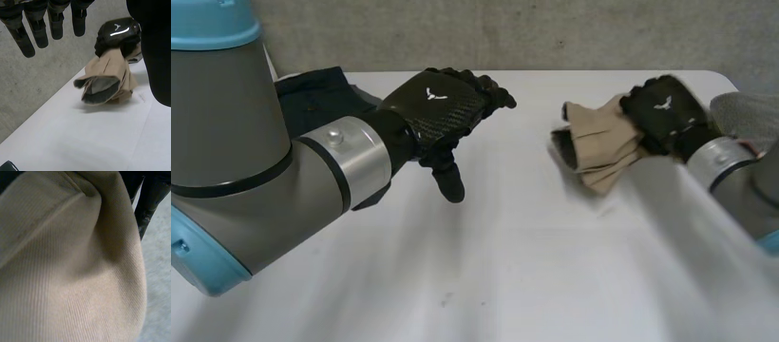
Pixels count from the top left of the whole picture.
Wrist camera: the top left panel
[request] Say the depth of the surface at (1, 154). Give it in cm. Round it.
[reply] 50 cm.
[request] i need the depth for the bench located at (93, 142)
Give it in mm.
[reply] 349 mm.
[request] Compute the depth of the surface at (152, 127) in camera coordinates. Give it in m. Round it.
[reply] 0.31 m.
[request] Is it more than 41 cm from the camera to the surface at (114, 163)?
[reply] No.
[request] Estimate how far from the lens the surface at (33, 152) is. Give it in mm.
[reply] 424 mm.
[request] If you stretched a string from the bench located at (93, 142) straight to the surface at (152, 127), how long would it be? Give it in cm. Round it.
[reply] 14 cm.
